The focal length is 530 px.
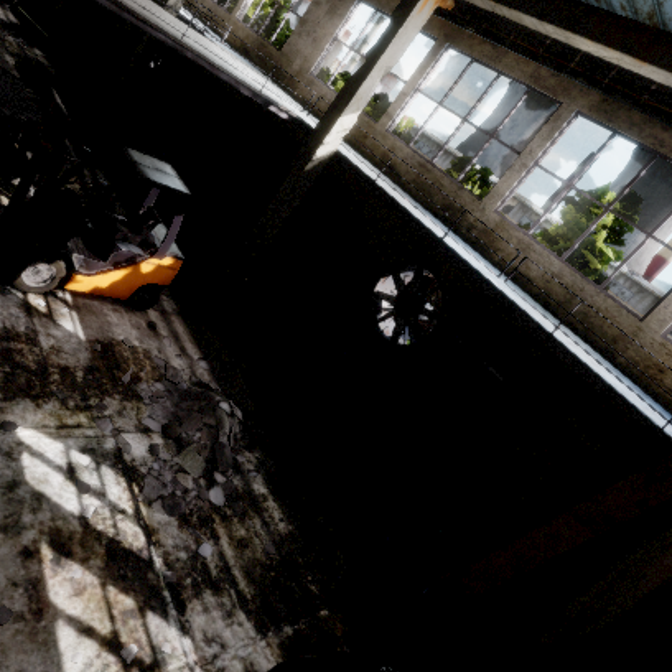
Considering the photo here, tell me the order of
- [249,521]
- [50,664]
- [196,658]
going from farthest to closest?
[249,521] → [196,658] → [50,664]

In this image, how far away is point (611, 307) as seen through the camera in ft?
32.8

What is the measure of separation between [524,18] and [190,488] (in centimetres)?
904

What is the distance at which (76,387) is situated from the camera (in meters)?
7.01

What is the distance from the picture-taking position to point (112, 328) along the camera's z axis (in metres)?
8.42

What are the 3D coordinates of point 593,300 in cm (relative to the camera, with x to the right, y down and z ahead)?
(487, -73, 1019)

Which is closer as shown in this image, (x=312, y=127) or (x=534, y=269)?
(x=534, y=269)

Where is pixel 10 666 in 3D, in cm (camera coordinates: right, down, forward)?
(-260, 259, 444)

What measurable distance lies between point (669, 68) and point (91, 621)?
30.8ft

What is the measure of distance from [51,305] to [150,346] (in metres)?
1.63

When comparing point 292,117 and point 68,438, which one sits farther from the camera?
point 292,117

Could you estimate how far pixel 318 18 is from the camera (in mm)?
15856

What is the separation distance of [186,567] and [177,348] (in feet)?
13.0

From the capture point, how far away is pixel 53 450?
6.10m

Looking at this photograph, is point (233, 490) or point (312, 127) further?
point (312, 127)

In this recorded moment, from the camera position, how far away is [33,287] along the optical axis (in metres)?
7.74

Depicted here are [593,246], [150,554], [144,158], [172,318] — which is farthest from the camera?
[593,246]

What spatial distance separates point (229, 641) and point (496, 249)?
8.84 meters

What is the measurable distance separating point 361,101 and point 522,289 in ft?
17.0

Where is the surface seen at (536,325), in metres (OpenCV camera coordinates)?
(3.07, -0.21, 8.31)

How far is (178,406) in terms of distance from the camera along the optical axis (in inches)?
314

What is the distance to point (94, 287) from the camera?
27.4 feet

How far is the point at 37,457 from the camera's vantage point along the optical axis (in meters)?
5.90
